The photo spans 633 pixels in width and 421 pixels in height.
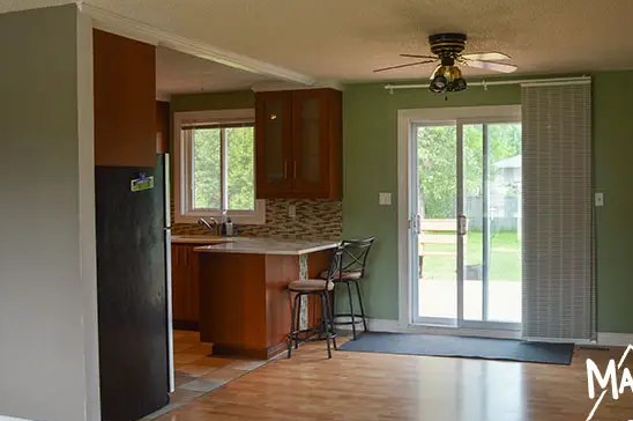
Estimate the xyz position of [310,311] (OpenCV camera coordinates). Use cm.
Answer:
(-6, 91, 704)

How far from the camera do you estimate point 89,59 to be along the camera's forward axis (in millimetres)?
4209

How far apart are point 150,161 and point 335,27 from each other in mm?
1369

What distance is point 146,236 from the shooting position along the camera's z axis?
185 inches

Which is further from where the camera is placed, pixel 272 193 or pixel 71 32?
pixel 272 193

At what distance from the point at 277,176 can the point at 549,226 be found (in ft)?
8.32

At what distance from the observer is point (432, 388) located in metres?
5.34

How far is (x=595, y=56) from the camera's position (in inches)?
231

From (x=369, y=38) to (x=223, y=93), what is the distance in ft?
11.0

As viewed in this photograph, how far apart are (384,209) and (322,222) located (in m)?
0.64

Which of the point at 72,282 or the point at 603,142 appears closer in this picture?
the point at 72,282

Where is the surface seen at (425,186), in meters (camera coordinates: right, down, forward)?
(1.02, -0.22, 7.36)

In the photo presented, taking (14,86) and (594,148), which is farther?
(594,148)

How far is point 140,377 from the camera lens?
466 centimetres

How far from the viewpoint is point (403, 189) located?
731 centimetres

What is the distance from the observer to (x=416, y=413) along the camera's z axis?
15.6ft

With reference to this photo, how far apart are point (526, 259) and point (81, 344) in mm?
4068

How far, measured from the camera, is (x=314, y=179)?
24.1 feet

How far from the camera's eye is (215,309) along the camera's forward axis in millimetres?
6443

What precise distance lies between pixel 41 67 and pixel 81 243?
980 millimetres

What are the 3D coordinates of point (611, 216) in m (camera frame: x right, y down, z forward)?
(2.51, 0.05, 6.65)
